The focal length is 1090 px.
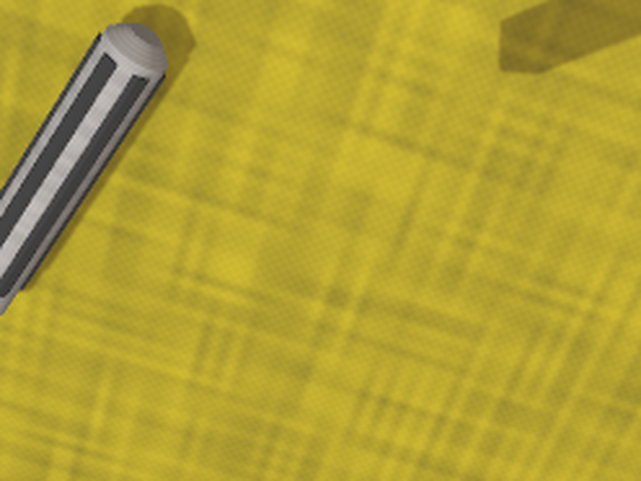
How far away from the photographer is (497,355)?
0.749ft

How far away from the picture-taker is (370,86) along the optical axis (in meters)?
0.206

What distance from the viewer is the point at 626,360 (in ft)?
0.735

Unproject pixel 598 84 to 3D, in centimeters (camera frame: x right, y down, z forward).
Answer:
(5.1, -2.9, 19.9)

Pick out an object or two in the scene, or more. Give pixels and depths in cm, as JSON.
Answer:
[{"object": "screwdriver", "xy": [40, 197], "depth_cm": 21.3}]

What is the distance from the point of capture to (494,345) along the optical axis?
22.7 centimetres

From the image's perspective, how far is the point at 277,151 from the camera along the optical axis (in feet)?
0.704

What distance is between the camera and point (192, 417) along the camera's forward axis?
247 millimetres

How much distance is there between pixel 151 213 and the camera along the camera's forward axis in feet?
0.738

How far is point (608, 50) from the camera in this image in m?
0.196
